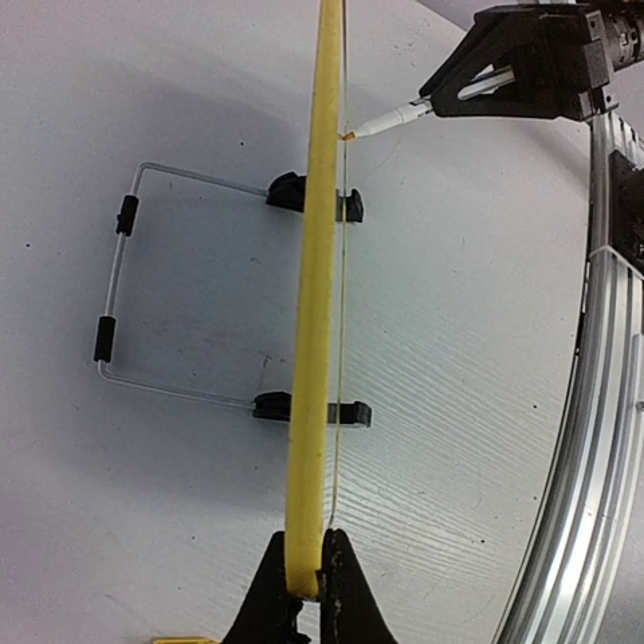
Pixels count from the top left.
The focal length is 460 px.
Is the marker at pixel (x=502, y=77) on the left or right of the gripper as seen in the photo?
Answer:
Right.
State the up/down offset of the marker at pixel (x=502, y=77) from the gripper's pointing line in the gripper frame. Use inches. A rough figure will do.
Answer:
5 inches up.
how much further forward from the jaw tips to the marker at pixel (x=502, y=77)
Use inches. A rough figure will do.
Answer:
8 inches.
